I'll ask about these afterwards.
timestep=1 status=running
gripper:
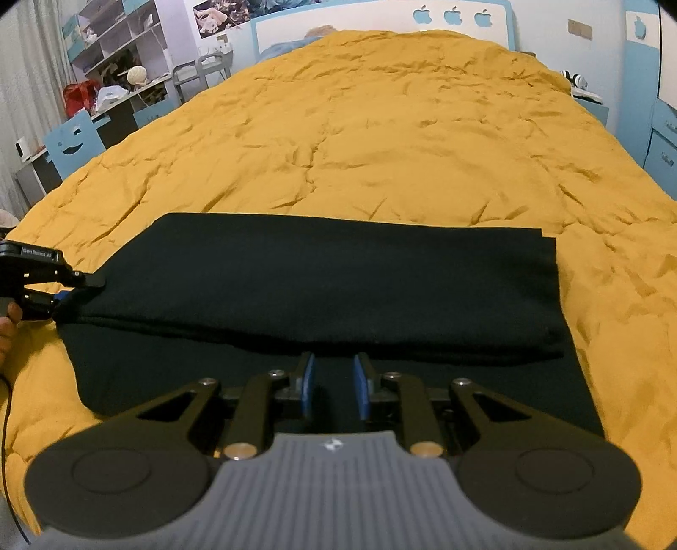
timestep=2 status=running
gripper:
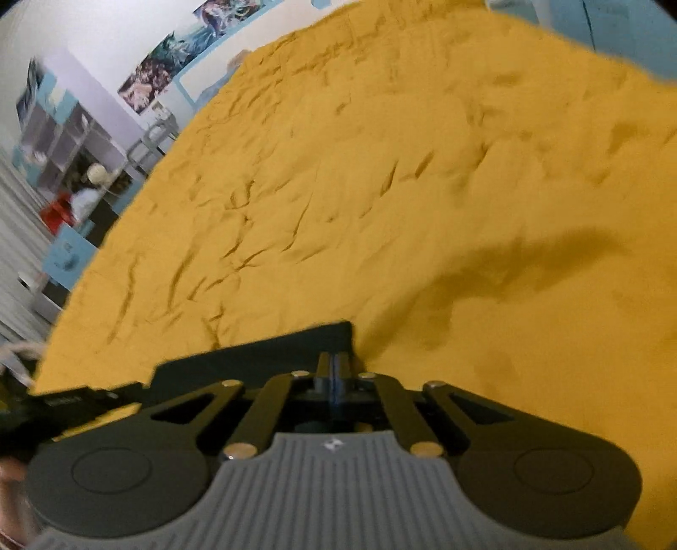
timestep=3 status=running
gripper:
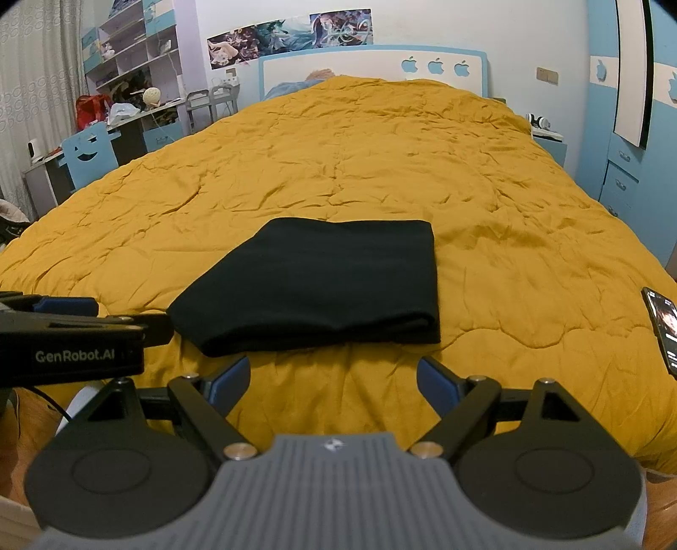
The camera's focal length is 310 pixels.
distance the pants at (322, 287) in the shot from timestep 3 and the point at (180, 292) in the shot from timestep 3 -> Roughly 0.157 meters.
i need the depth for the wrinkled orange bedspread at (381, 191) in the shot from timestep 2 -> Roughly 0.271 meters.
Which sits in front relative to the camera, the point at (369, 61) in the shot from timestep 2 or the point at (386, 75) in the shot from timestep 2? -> The point at (386, 75) in the shot from timestep 2.
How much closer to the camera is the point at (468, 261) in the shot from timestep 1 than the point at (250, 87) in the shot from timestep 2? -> 0.911 meters.
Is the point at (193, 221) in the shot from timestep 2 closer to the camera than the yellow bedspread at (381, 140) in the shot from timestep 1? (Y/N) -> N.
